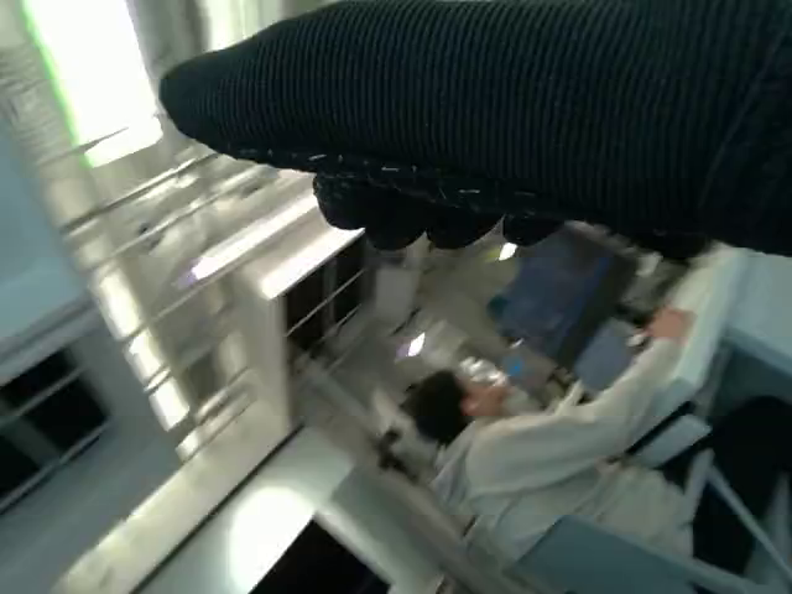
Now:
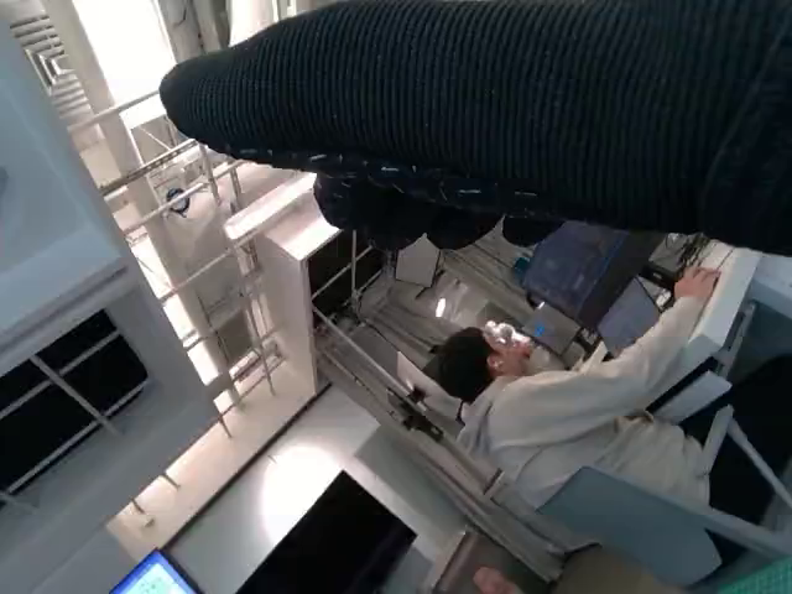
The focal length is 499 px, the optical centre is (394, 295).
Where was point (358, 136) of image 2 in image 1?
on the gripper
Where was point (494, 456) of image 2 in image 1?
[471, 503]
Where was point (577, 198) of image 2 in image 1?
on the gripper
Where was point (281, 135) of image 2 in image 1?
on the gripper
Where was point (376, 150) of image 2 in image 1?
on the gripper
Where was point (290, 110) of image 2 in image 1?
on the gripper
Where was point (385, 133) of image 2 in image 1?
on the gripper
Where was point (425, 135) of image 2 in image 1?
on the gripper
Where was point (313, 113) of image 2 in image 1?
on the gripper
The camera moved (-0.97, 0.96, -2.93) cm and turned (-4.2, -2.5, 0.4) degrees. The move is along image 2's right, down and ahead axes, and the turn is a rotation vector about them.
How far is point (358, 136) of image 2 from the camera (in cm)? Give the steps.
In image 1: it moves with the camera, so can't triangulate
Depth by eye: about 6.7 cm
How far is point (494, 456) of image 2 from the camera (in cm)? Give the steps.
In image 1: (471, 503)
Lens distortion: small
With the camera's turn undone = (471, 503) rotated by (4.2, 2.5, -0.4) degrees = (492, 462)
Parallax in y = 462 - 456 = 6 px, too small to triangulate
Depth by eye: about 119.6 cm
